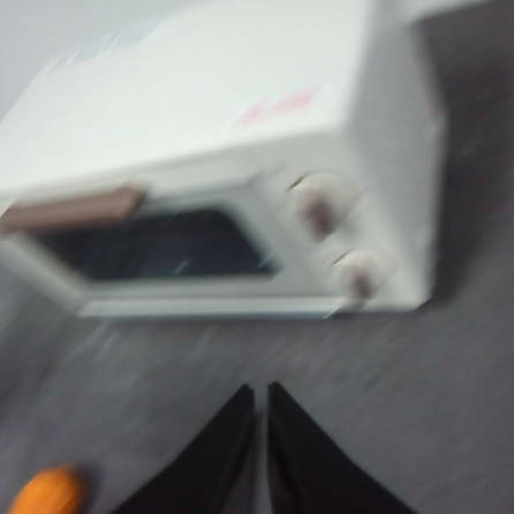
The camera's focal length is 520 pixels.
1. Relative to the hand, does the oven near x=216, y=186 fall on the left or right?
left
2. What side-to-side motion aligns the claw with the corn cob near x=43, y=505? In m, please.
left 0.172
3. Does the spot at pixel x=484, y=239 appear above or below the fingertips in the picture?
above
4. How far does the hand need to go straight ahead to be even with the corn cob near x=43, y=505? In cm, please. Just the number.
21.9
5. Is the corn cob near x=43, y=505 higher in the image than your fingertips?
no
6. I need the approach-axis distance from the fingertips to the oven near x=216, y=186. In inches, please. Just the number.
8.4
